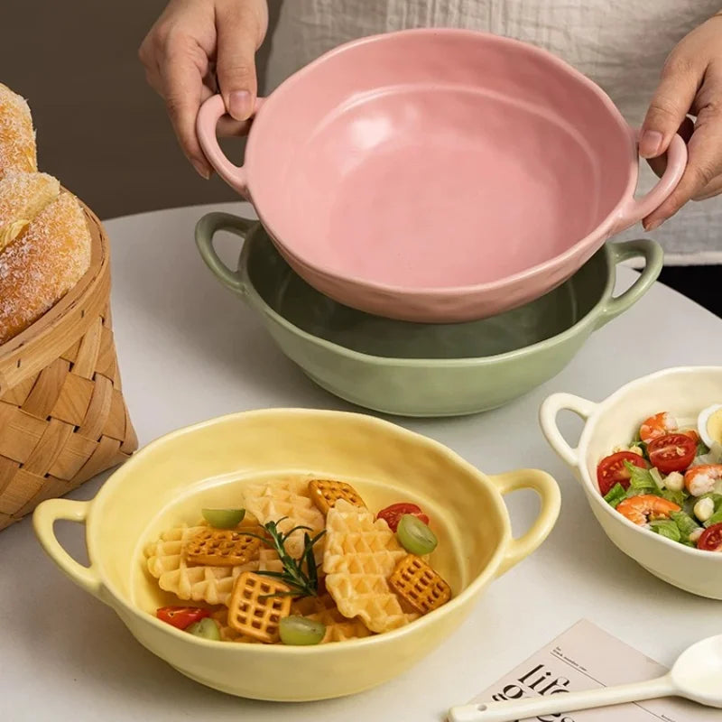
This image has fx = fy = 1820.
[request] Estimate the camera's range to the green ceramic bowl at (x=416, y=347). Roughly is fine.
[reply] Its depth is about 110 centimeters.
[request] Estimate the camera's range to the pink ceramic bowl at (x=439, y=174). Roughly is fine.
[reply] Its depth is about 113 centimeters.
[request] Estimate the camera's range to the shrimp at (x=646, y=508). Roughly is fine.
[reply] Its depth is about 95 centimeters.
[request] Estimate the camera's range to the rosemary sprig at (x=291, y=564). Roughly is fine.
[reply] Its depth is about 89 centimeters.
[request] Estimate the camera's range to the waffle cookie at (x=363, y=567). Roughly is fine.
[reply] Its depth is about 89 centimeters.
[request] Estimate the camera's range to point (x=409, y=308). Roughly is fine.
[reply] Its depth is about 100 centimeters.
